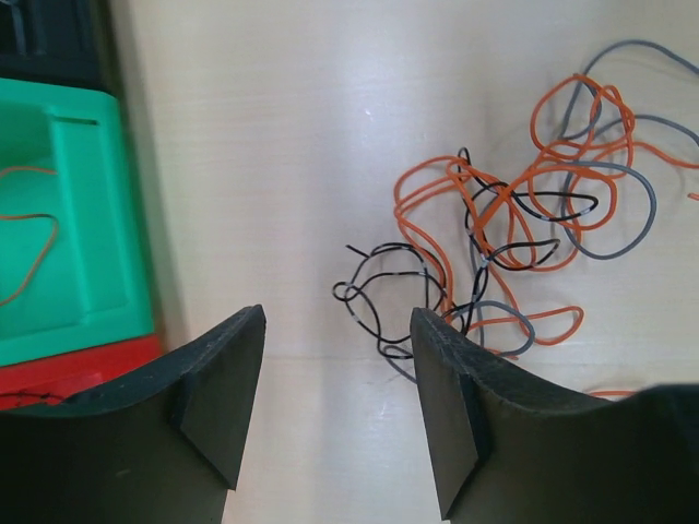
- Checking: how far is the spot at pixel (419, 76) from my camera right now? Measure in cm. No need to be exact. Spell it out.
- twenty-one centimetres
- What distance separates the spot at pixel (644, 163) from the camera? Measure in cm. No need to be exact. Spell it out.
- nineteen centimetres
- how far away is the spot at pixel (481, 147) from the camera in this shot
Measure in cm. No need to be exact. Spell it out.
- twenty-one centimetres
- Please compare the spot at pixel (220, 296) and the spot at pixel (128, 427) and say which is nearer to the camera.
- the spot at pixel (128, 427)
- Give me the range from the camera to the spot at pixel (537, 393). Measure in cm. No need to be exact. Spell it out.
- seven centimetres
- distance from the spot at pixel (220, 296) to the spot at pixel (644, 163)? Measure in cm. No need to be exact. Spell it out.
- twenty-two centimetres
- Work out how far the spot at pixel (128, 427) is from the spot at pixel (419, 76). Measure in cm. No need to be exact. Spell it out.
- twenty centimetres
- What distance is the spot at pixel (454, 472) from the camera at? Measure in cm. No need to be exact. Spell it out.
- nine centimetres
